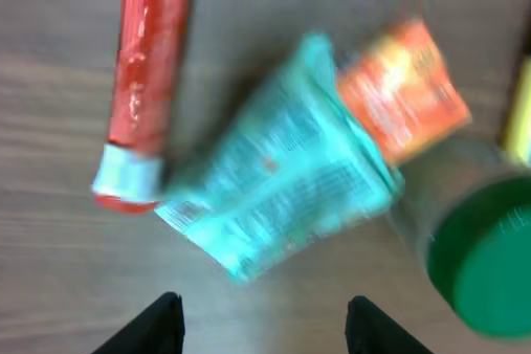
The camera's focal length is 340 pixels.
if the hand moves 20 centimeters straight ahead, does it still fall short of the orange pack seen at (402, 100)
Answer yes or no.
No.
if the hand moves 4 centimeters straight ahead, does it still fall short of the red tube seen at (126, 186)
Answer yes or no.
Yes.
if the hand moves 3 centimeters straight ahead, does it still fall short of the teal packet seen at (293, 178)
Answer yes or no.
Yes.
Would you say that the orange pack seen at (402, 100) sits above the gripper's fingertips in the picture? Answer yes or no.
Yes.
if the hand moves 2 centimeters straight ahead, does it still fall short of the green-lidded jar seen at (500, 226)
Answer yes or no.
Yes.
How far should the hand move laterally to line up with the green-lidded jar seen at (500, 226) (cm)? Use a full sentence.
The left/right gap between the gripper fingers and the green-lidded jar seen at (500, 226) measures 8.6 centimeters right.
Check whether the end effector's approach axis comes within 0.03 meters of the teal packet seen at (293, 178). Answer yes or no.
Yes.
